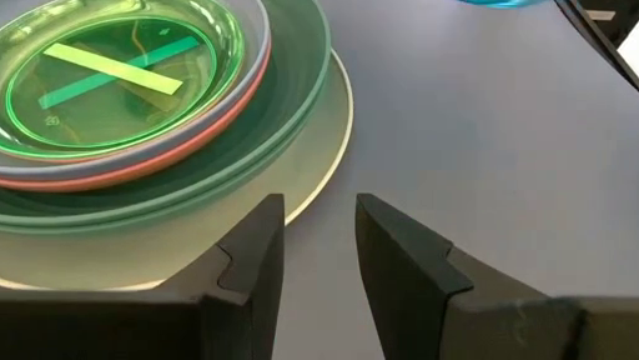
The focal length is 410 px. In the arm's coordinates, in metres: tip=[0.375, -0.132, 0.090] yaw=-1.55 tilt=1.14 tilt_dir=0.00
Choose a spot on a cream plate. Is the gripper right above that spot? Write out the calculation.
Cream plate: pixel (321, 148)
Where the gripper would land: (296, 341)
Error right in the picture ≈ 0.016 m
Error up in the picture ≈ 0.100 m
Picture right, in the arm's axes = (cos(yaw), sin(yaw)) = (cos(-1.55), sin(-1.55)) = (0.021, -1.000)
Picture up, in the arm's axes = (-sin(yaw), cos(yaw)) = (1.000, 0.021)
Move = error right · picture right + error up · picture up = 0.016 · (0.021, -1.000) + 0.100 · (1.000, 0.021) = (0.100, -0.014) m
New position = tip + move = (0.375, -0.132) + (0.100, -0.014) = (0.475, -0.146) m
Length of the move = √(0.100² + (-0.014)²) = 0.101 m
Lined up (within 0.02 m)? 0.101 ≥ 0.02, so no
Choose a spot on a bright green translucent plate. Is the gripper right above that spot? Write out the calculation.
Bright green translucent plate: pixel (102, 66)
Where the gripper would land: (296, 341)
Error right in the picture ≈ -0.116 m
Error up in the picture ≈ 0.138 m
Picture right, in the arm's axes = (cos(yaw), sin(yaw)) = (cos(-1.55), sin(-1.55)) = (0.021, -1.000)
Picture up, in the arm's axes = (-sin(yaw), cos(yaw)) = (1.000, 0.021)
Move = error right · picture right + error up · picture up = -0.116 · (0.021, -1.000) + 0.138 · (1.000, 0.021) = (0.136, 0.119) m
New position = tip + move = (0.375, -0.132) + (0.136, 0.119) = (0.511, -0.013) m
Length of the move = √(0.136² + 0.119²) = 0.181 m
Lined up (within 0.02 m)? 0.181 ≥ 0.02, so no
